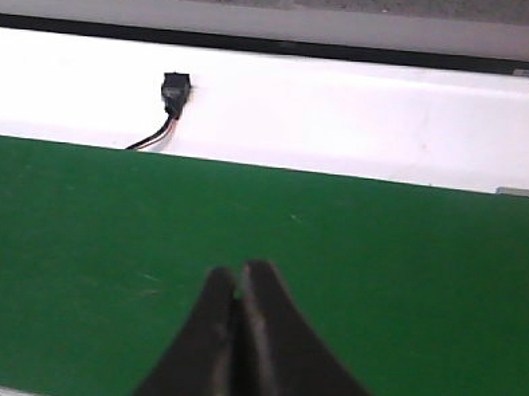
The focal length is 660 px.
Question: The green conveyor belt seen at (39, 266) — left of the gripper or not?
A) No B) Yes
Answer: B) Yes

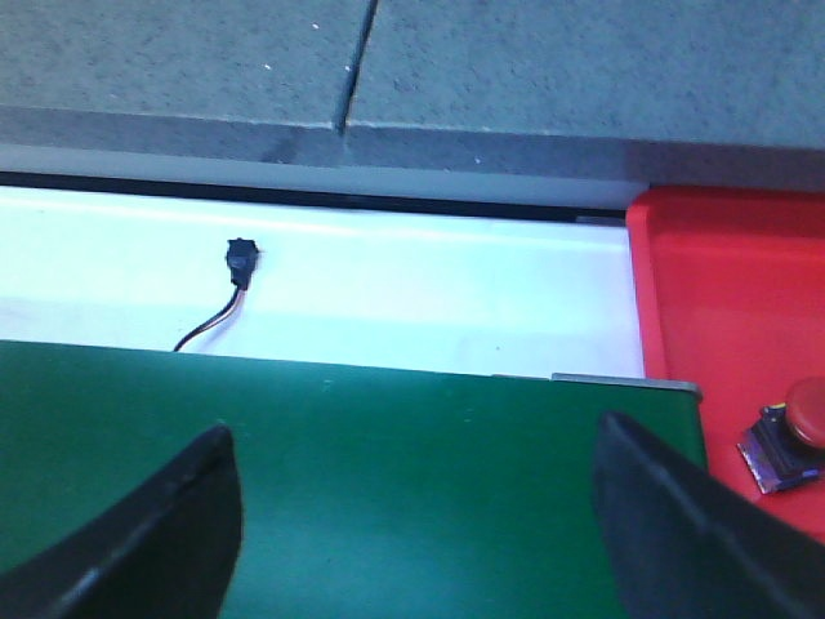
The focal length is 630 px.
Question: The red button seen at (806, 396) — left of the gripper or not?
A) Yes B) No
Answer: B) No

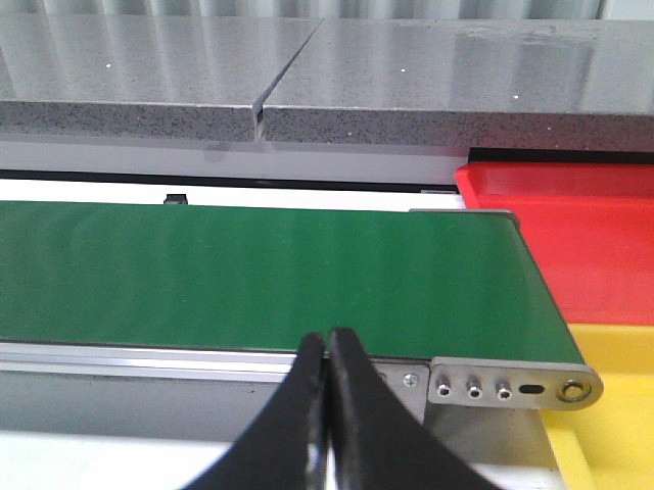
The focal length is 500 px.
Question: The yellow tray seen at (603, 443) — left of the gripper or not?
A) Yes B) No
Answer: B) No

